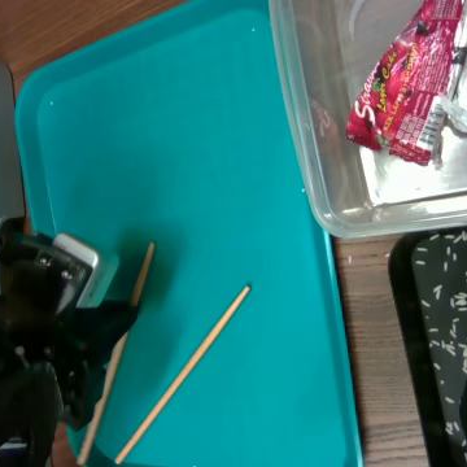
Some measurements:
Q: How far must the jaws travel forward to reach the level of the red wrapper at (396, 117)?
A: 206mm.
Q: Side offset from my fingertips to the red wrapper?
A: Right 88mm.
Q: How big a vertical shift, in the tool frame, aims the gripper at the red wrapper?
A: Up 26mm.
